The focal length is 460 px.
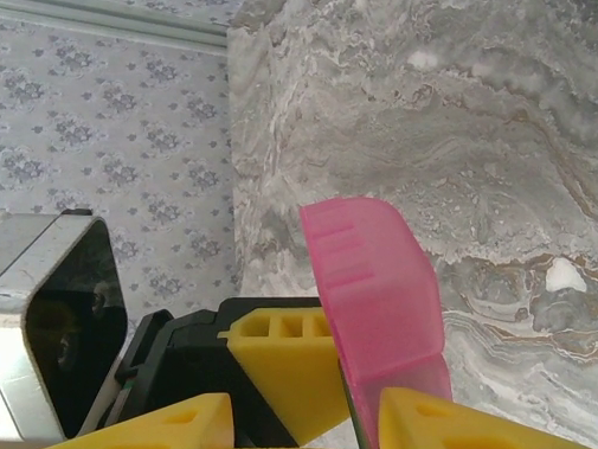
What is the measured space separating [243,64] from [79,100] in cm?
25.5

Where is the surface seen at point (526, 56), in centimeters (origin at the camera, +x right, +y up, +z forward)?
(12.5, 9.3, 25.5)

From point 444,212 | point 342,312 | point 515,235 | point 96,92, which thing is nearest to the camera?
point 342,312

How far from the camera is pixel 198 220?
2.481 feet

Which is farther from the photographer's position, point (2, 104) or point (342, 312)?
point (2, 104)

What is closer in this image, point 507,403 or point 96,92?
point 507,403

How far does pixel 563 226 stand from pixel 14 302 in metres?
0.240

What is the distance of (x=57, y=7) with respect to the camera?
2.250 ft

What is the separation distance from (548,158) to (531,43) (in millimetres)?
65

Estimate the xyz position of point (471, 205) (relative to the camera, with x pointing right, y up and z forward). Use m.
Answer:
(0.108, 0.012, 0.289)

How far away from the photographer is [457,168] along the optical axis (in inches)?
11.80

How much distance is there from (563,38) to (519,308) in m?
0.144

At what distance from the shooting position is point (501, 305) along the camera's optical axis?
0.268 metres

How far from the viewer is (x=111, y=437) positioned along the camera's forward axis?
71mm

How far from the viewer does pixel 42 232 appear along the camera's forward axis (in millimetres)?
107

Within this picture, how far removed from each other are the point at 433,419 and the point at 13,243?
0.095 m

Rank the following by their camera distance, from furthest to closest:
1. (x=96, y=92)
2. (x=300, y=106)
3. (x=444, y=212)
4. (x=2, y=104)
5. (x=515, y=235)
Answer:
(x=96, y=92) → (x=2, y=104) → (x=300, y=106) → (x=444, y=212) → (x=515, y=235)

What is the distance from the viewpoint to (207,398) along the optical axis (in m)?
0.085

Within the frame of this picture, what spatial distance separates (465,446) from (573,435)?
205mm

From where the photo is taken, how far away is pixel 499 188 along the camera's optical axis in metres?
0.271

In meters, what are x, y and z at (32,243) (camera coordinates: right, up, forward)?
(-0.060, -0.004, 0.103)

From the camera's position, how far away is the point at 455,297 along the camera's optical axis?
30.0 cm

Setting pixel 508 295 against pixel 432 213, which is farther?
pixel 432 213
